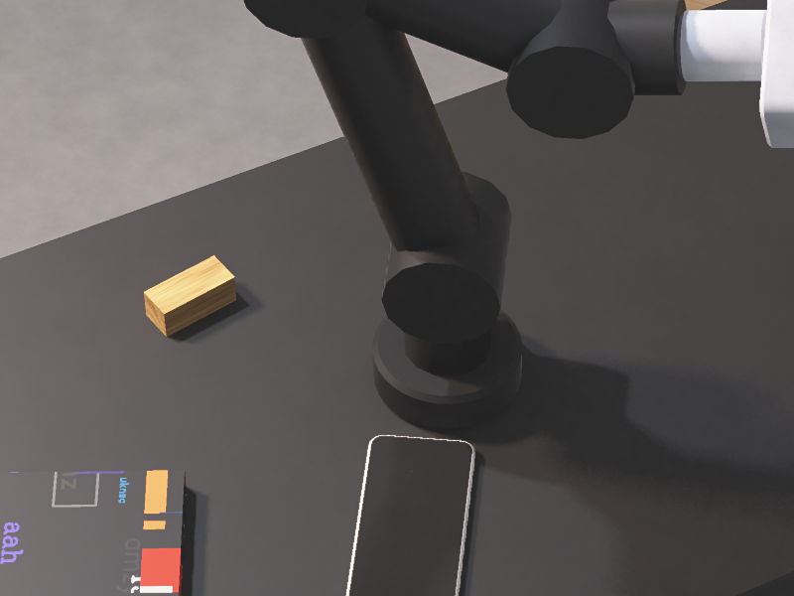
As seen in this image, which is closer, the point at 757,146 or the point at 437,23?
the point at 437,23

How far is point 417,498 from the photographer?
6.974 ft

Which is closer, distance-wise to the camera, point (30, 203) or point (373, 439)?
point (373, 439)

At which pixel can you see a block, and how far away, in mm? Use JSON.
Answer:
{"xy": [190, 296], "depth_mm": 2235}

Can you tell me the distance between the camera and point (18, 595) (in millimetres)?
2058

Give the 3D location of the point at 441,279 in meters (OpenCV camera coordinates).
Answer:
(0.030, -0.012, 2.074)

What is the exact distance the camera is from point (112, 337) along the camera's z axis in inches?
88.29

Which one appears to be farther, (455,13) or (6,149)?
(6,149)

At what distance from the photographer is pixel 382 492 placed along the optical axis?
2130mm

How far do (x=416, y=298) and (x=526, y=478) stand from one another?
159 millimetres

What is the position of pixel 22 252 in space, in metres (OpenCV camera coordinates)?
(-0.282, -0.034, 2.302)

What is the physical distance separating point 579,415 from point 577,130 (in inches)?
11.13

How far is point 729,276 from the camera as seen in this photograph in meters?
2.276

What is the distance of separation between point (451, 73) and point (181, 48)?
1.105 ft

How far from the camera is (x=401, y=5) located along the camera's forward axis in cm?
192.1

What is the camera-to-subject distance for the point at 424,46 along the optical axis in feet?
12.381

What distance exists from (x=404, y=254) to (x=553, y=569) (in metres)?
0.239

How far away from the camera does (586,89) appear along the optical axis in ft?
6.404
